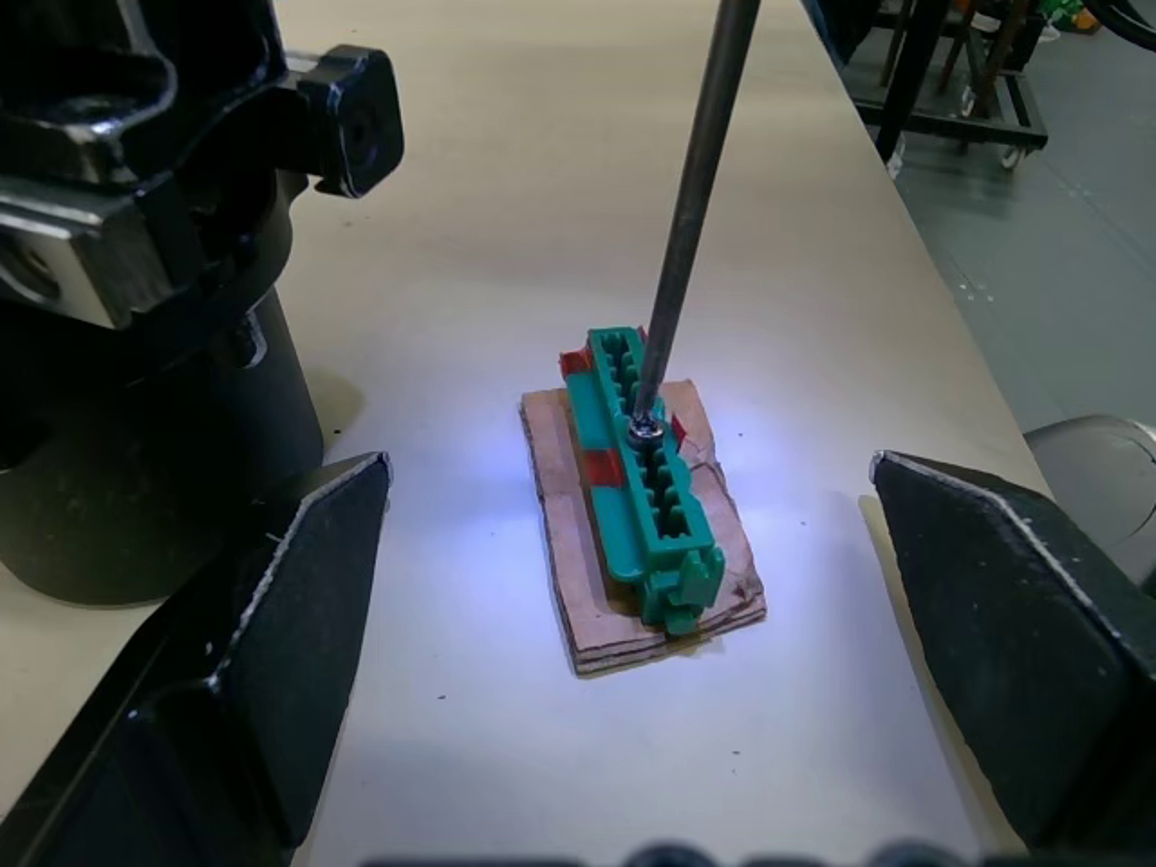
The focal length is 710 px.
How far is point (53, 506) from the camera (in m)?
0.078
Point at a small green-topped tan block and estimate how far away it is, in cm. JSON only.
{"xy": [660, 550], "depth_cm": 8.1}
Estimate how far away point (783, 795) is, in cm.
8.0
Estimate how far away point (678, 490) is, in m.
0.087
